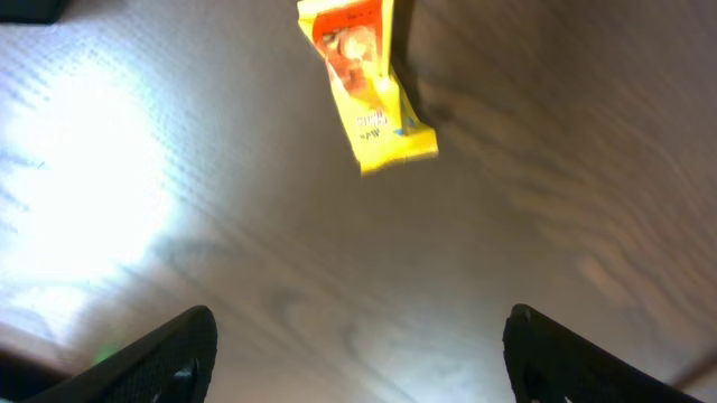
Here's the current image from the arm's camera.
(1) Tell me whether the jaws would still fall short of the yellow pack at pixel (344, 26) once pushed 80 mm along their axis.
Solution: Yep.
(2) To center the yellow pack at pixel (344, 26) on the gripper's axis, what sideways and vertical motion is required? [millimeters]
Solution: Left 7 mm, then up 76 mm.
